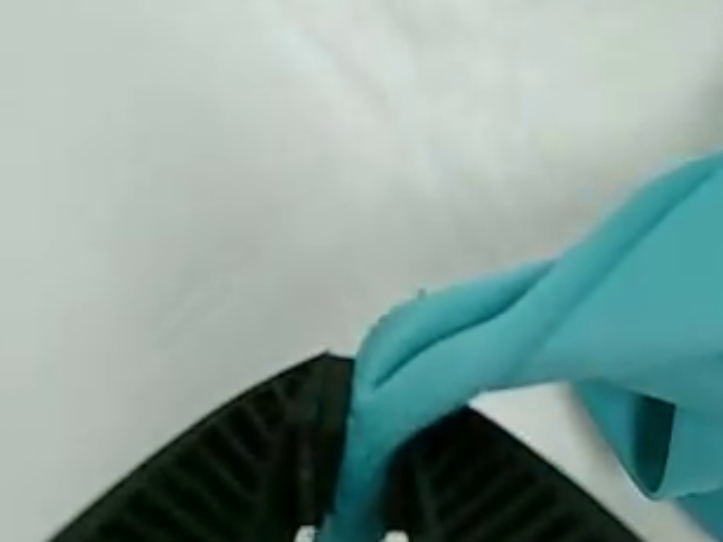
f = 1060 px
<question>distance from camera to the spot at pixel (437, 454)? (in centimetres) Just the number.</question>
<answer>11.8</answer>
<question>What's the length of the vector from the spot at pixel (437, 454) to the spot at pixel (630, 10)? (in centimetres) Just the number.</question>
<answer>15.4</answer>
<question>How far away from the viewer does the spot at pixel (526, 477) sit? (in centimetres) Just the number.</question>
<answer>11.0</answer>
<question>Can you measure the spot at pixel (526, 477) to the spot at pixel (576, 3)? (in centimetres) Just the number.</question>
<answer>16.3</answer>
